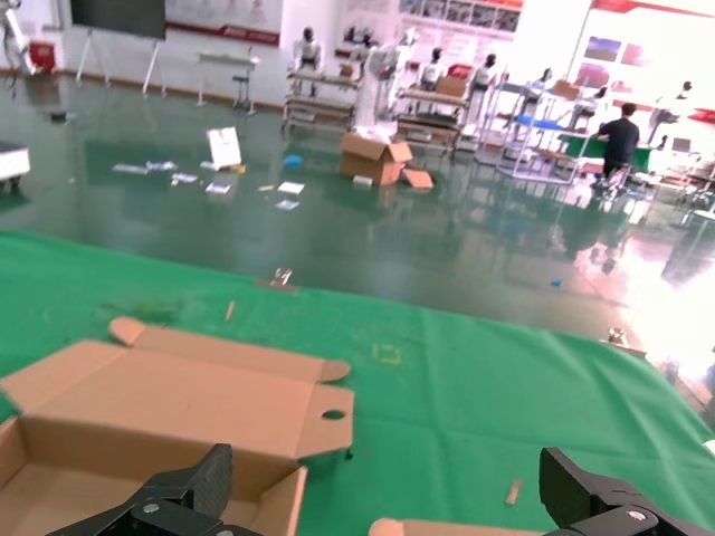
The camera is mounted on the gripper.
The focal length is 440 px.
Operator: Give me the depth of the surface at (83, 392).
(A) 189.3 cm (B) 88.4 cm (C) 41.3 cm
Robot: (C)
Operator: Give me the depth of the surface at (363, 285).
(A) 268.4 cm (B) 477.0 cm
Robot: (A)
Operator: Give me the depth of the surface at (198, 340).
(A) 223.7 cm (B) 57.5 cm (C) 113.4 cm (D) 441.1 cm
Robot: (B)
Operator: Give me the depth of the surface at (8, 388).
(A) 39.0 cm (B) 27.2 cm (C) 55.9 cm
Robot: (A)
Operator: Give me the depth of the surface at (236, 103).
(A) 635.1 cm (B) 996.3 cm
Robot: (A)
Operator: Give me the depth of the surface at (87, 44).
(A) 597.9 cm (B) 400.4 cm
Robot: (A)
